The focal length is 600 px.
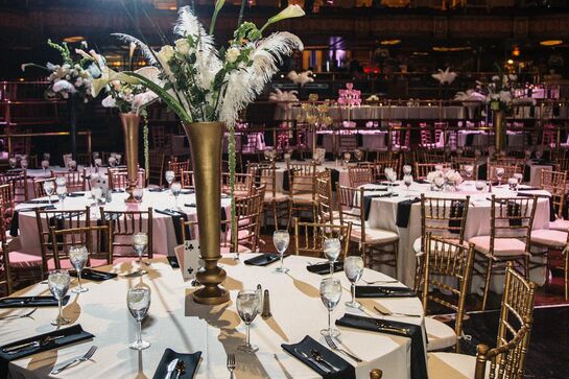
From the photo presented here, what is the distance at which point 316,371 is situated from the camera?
2.05 m

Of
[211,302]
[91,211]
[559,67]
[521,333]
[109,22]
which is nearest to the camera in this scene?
[521,333]

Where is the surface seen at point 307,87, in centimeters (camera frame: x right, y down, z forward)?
(62, -276, 1620)

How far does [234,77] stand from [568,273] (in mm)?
4928

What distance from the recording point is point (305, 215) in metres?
8.41

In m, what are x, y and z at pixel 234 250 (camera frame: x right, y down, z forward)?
(-0.31, 0.38, 3.77)

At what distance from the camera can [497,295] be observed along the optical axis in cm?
546

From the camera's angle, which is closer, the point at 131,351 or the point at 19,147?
the point at 131,351

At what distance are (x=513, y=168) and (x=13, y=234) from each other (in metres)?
5.70

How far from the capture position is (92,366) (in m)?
2.10

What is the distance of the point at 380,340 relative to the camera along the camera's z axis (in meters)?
2.34

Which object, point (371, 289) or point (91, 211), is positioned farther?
point (91, 211)

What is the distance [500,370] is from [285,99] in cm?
1042

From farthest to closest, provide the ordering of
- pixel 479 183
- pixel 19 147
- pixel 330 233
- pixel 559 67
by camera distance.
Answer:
pixel 559 67
pixel 19 147
pixel 479 183
pixel 330 233

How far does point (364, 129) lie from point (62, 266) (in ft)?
29.4

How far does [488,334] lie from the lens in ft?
14.9

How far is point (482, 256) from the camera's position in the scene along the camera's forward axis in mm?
5380

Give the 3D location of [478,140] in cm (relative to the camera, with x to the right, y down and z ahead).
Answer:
(404, -102, 1250)

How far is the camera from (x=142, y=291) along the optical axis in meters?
2.21

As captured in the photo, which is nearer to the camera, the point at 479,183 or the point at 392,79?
the point at 479,183

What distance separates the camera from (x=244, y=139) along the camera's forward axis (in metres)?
12.2

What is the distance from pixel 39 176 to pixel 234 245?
461 cm

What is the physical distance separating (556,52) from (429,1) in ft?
14.9
